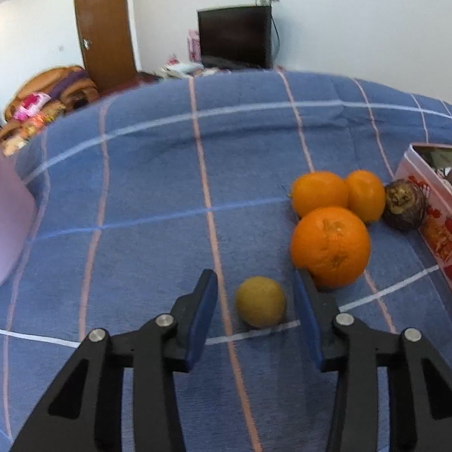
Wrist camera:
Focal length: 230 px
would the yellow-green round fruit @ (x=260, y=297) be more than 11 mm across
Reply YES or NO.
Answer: YES
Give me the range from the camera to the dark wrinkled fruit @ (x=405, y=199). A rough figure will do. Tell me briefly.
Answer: About 145 mm.
